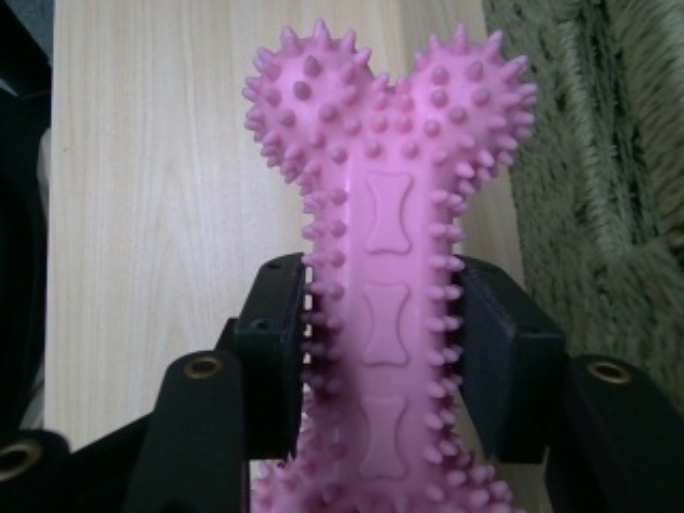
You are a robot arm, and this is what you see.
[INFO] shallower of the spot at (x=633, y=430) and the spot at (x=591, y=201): spot at (x=633, y=430)
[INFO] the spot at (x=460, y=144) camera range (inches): 2.9
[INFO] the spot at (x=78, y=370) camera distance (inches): 8.9
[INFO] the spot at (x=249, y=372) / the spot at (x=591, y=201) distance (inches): 5.0
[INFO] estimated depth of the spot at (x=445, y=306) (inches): 3.0
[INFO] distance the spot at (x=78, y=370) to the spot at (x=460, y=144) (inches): 8.9
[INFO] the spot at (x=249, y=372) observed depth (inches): 2.7
